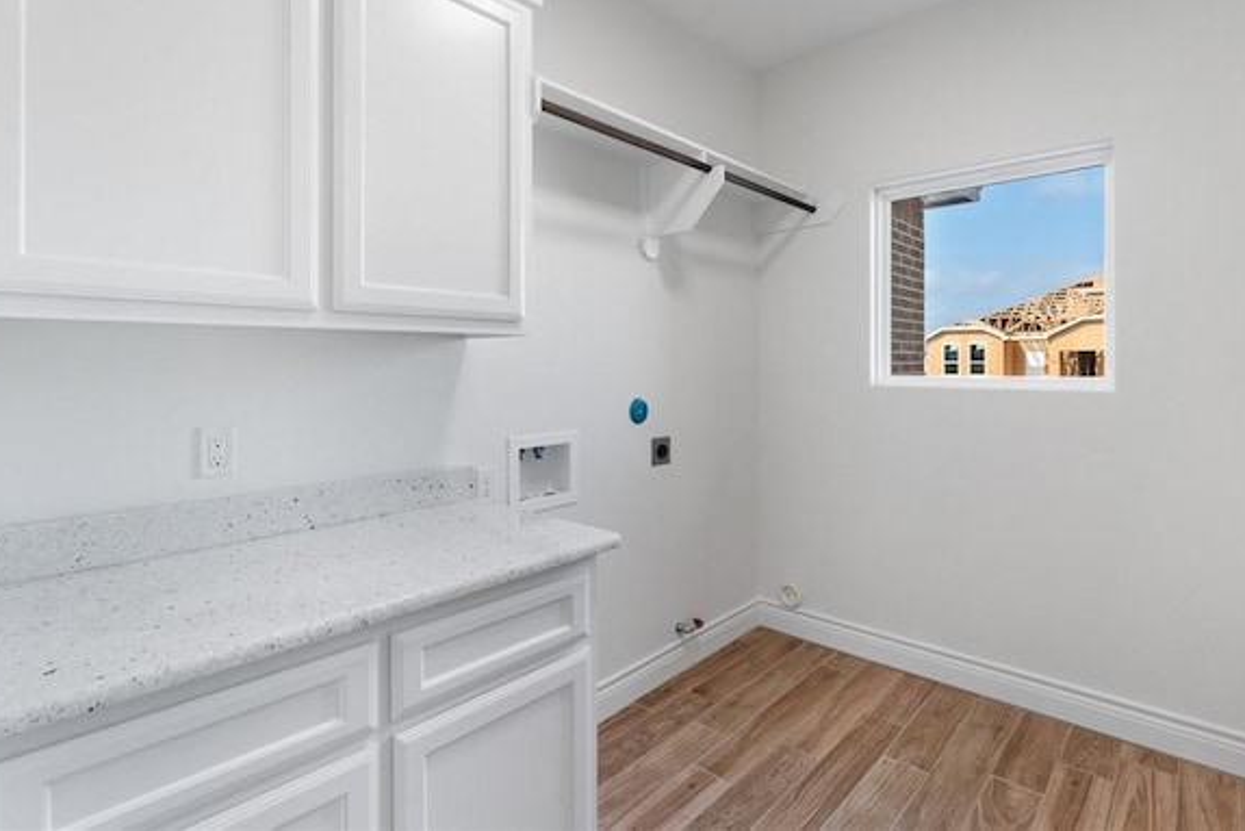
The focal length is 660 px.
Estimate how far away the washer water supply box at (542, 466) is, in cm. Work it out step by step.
Edge pixels: (541, 433), (541, 510)
True size ≈ 25.3 cm
Size in pixels = 510 - 433 = 77 px
Depth = focal length × true size / size in pixels = 660 × 25.3 / 77 = 216.9 cm
